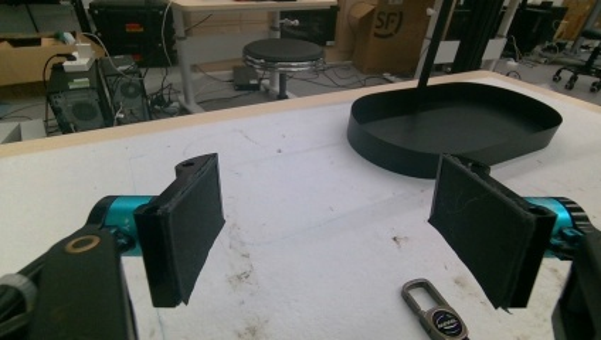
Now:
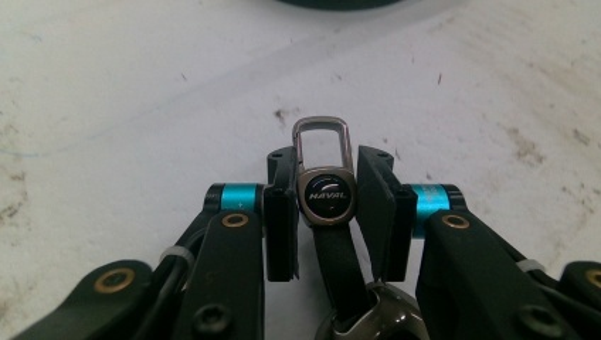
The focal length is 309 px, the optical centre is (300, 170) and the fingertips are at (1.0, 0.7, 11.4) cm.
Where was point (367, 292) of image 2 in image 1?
out of view
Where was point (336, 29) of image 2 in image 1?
[421, 189]
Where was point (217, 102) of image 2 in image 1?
[355, 226]
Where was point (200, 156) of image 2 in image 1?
[351, 258]
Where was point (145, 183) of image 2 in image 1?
[321, 270]
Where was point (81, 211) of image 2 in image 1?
[286, 281]
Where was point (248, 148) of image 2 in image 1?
[380, 257]
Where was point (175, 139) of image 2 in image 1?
[333, 246]
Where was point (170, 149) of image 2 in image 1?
[332, 251]
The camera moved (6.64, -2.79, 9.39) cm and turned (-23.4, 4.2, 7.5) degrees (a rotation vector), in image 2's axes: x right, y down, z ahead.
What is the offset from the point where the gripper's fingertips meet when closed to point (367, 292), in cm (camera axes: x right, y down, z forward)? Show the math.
In image 1: out of view, so can't triangulate
Depth ≈ 8.7 cm
Right of the camera = (x − centre x) × depth / focal length = (367 − 300) × 8.7 / 309 = 1.9 cm
Down from the camera = (y − centre y) × depth / focal length = (292 − 170) × 8.7 / 309 = 3.4 cm
Offset = (right, down, depth) − fingertips = (1.9, 3.4, 8.7) − (1.0, 0.7, 11.4) = (0.9, 2.7, -2.7) cm
Between the fingers? maybe
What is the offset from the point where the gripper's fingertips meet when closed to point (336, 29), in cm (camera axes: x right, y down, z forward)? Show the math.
In image 1: (421, 189)
Lens distortion: small
Corrected for the turn = (421, 189) rotated by (23.4, -4.2, -7.5) degrees = (396, 44)
Shift in x = 396 − 336 = 60 px
Pixels from centre = 396 − 300 = 96 px
Depth = (focal length × move right − pixels from centre × move ahead) / shift = (309 × 6.64 − 96 × 9.39) / 60 = (2051.76 − 901.44) / 60 = 1150.32 / 60 = 19.2 cm
Right of the camera = (x − centre x) × depth / focal length = (336 − 300) × 19.2 / 309 = 2.2 cm
Down from the camera = (y − centre y) × depth / focal length = (29 − 170) × 19.2 / 309 = -8.8 cm
Offset = (right, down, depth) − fingertips = (2.2, -8.8, 19.2) − (1.0, 0.7, 11.4) = (1.2, -9.5, 7.8) cm
Between the fingers? no
